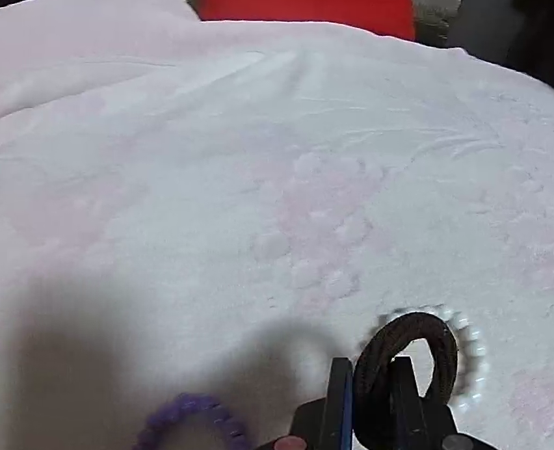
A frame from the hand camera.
nearer the camera? point (x=482, y=45) or point (x=442, y=268)
=> Point (x=442, y=268).
So how far away from us is point (x=77, y=25) in this picture? [metres]
=> 0.403 meters.
Which has the larger depth value, point (x=209, y=123) or point (x=41, y=287)?
=> Point (x=209, y=123).
Please tell me the depth of point (x=312, y=283) as seen from the camera. [metres]
=> 0.209 meters.
Does point (x=239, y=158) fall at a range of less than 0.61 meters from the camera?
=> Yes.
